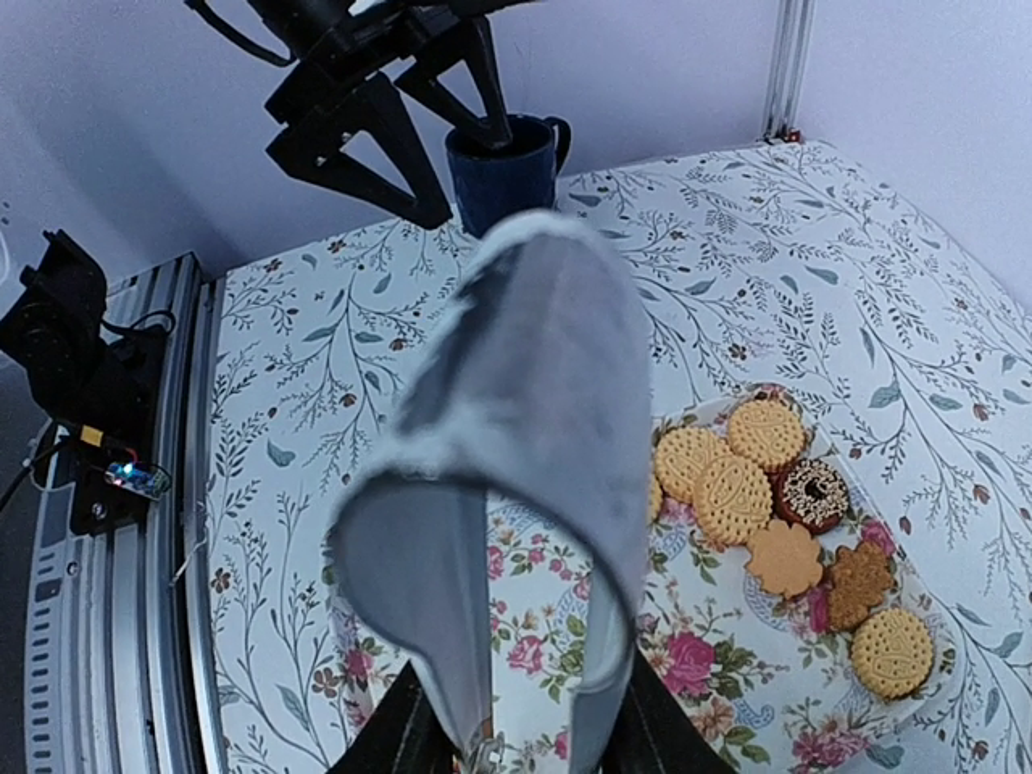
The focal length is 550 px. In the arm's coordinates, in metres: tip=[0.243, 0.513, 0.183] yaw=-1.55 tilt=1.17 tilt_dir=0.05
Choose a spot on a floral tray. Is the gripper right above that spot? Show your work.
Floral tray: pixel (753, 665)
Where the gripper would land: (551, 735)
Error right in the picture ≈ 0.100 m
Error up in the picture ≈ 0.023 m
Picture right, in the arm's axes = (cos(yaw), sin(yaw)) = (cos(-1.55), sin(-1.55)) = (0.021, -1.000)
Picture up, in the arm's axes = (-sin(yaw), cos(yaw)) = (1.000, 0.021)
Move = error right × picture right + error up × picture up = 0.100 × (0.021, -1.000) + 0.023 × (1.000, 0.021) = (0.025, -0.100) m
Target = tip + move = (0.243, 0.513) + (0.025, -0.100) = (0.268, 0.413) m
Distance to move = √(0.025² + (-0.100)²) = 0.103 m
Lined up (within 0.02 m)? 0.103 ≥ 0.02, so no
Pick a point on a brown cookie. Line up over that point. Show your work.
Brown cookie: pixel (861, 579)
Where the gripper would land: (551, 735)
Error right in the picture ≈ 0.166 m
Error up in the picture ≈ 0.054 m
Picture right, in the arm's axes = (cos(yaw), sin(yaw)) = (cos(-1.55), sin(-1.55)) = (0.021, -1.000)
Picture up, in the arm's axes = (-sin(yaw), cos(yaw)) = (1.000, 0.021)
Move = error right × picture right + error up × picture up = 0.166 × (0.021, -1.000) + 0.054 × (1.000, 0.021) = (0.057, -0.165) m
Target = tip + move = (0.243, 0.513) + (0.057, -0.165) = (0.300, 0.348) m
Distance to move = √(0.057² + (-0.165)²) = 0.175 m
Lined up before the move (within 0.02 m)? 0.175 ≥ 0.02, so no
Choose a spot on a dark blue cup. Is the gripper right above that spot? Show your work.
Dark blue cup: pixel (507, 181)
Where the gripper would land: (551, 735)
Error right in the picture ≈ -0.013 m
Error up in the picture ≈ 0.358 m
Picture right, in the arm's axes = (cos(yaw), sin(yaw)) = (cos(-1.55), sin(-1.55)) = (0.021, -1.000)
Picture up, in the arm's axes = (-sin(yaw), cos(yaw)) = (1.000, 0.021)
Move = error right × picture right + error up × picture up = -0.013 × (0.021, -1.000) + 0.358 × (1.000, 0.021) = (0.358, 0.021) m
Target = tip + move = (0.243, 0.513) + (0.358, 0.021) = (0.601, 0.534) m
Distance to move = √(0.358² + 0.021²) = 0.359 m
Lined up (within 0.02 m)? 0.359 ≥ 0.02, so no
